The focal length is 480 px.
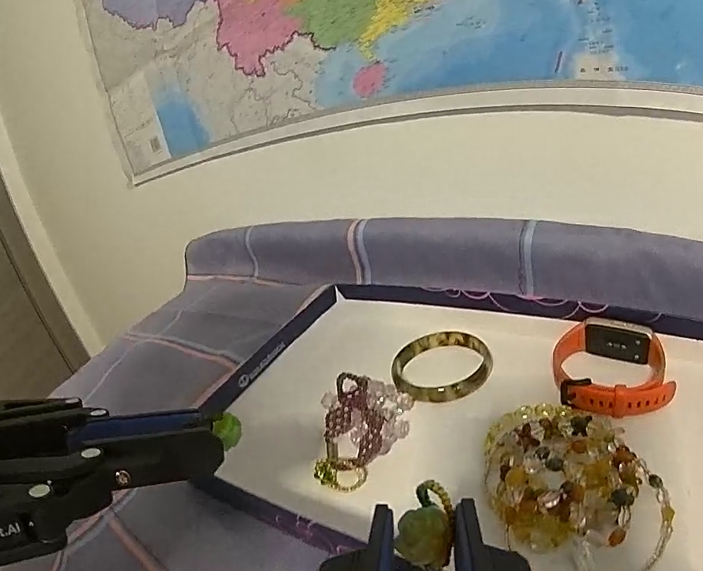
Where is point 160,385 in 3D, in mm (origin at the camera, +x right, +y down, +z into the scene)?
(-166, 77, 376)

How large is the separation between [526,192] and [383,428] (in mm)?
222

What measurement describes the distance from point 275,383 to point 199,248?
14.88 inches

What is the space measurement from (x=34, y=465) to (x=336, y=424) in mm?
176

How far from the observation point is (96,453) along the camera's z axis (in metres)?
0.13

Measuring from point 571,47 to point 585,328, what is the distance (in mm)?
198

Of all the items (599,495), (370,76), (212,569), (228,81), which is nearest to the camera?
(599,495)

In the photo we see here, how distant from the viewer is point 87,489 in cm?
12.2

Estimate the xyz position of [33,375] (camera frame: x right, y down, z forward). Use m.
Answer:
(-1.001, 0.202, 1.213)

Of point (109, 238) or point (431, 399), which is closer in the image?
point (431, 399)

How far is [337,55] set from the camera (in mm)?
395

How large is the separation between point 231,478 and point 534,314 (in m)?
0.21

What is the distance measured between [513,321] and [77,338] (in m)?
1.44

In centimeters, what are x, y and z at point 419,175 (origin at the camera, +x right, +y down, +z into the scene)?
(5.7, -9.9, 40.9)

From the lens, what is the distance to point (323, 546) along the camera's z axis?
192 millimetres

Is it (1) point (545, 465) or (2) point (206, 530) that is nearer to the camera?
(1) point (545, 465)

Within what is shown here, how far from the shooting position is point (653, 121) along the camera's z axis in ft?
0.86

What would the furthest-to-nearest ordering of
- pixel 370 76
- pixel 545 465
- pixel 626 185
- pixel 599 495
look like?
pixel 370 76
pixel 626 185
pixel 545 465
pixel 599 495

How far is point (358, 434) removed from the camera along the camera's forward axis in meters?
0.25

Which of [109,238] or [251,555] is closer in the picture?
[251,555]

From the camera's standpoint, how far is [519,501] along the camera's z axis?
174 mm

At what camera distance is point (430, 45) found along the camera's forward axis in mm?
338

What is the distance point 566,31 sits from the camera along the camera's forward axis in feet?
0.89
